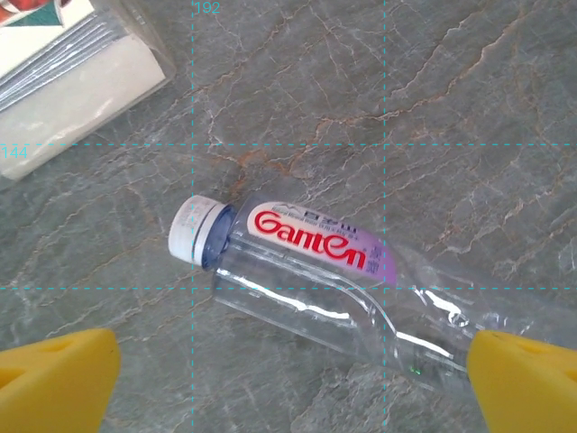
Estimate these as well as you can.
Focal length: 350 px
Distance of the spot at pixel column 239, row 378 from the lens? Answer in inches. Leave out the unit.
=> 7.4
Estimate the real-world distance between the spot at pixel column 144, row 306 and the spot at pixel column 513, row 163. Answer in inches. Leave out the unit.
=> 8.6
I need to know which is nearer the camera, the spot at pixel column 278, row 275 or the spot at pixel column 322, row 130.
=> spot at pixel column 278, row 275
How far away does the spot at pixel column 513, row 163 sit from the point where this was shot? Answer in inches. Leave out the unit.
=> 7.5
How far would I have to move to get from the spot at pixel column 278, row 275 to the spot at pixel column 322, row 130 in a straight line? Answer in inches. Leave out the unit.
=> 3.7
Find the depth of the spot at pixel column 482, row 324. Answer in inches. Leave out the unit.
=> 6.8
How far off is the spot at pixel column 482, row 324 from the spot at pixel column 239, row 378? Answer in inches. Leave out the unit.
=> 5.0
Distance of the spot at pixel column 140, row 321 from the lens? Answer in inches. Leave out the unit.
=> 7.7
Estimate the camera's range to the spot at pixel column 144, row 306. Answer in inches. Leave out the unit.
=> 7.7
